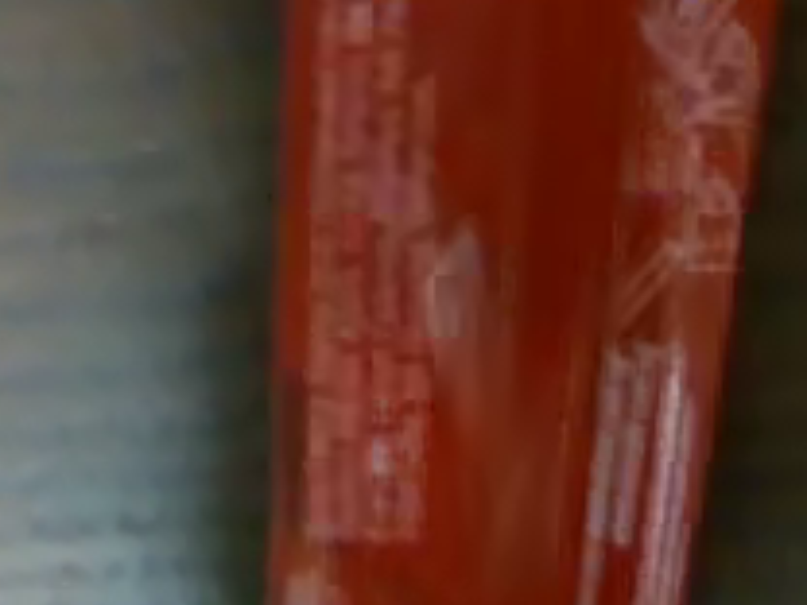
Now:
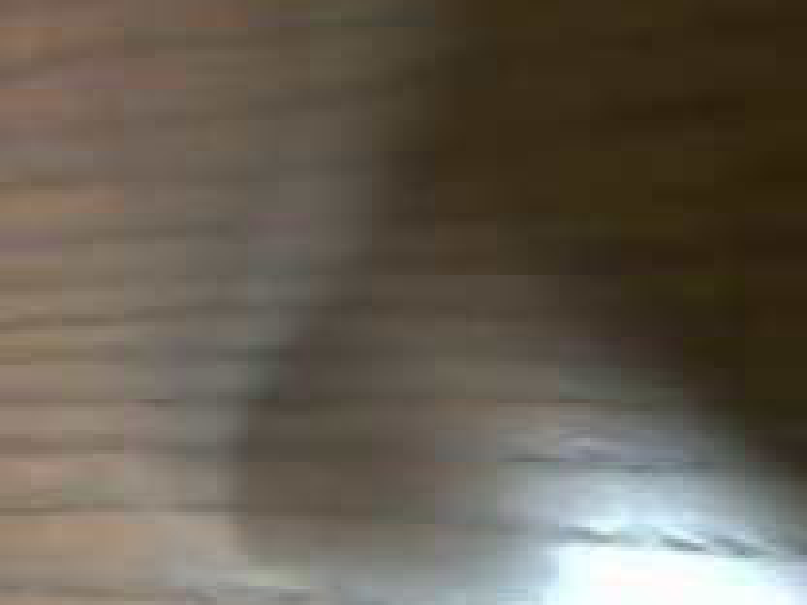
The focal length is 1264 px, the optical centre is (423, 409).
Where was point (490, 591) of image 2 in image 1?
out of view
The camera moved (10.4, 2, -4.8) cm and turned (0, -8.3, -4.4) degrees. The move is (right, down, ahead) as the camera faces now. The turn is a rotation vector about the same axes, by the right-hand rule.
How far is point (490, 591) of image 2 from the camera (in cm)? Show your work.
In image 1: out of view, so can't triangulate
Depth by eye ≈ 11.6 cm
